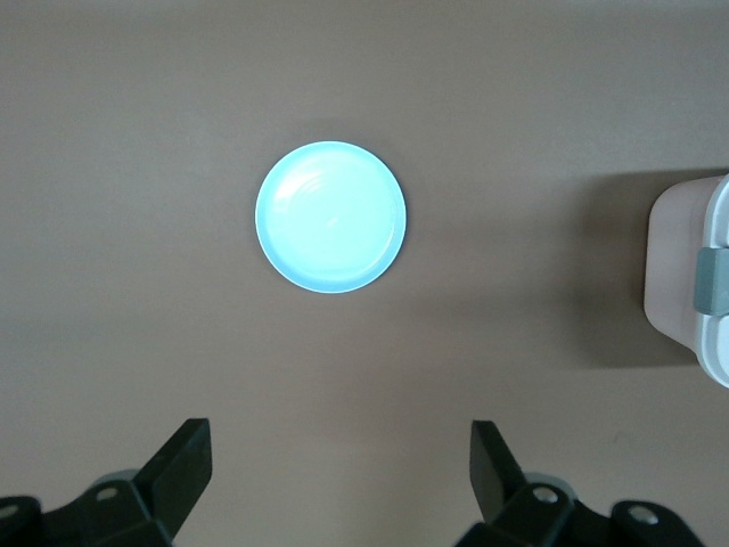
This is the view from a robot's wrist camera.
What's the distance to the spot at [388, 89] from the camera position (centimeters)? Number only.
53.4
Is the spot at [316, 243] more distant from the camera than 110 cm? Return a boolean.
false
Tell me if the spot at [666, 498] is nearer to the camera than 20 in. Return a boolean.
false
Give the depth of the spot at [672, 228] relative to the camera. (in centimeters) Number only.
49.3
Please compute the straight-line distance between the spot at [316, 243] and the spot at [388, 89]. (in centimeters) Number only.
20.8
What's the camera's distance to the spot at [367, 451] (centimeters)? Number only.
61.7
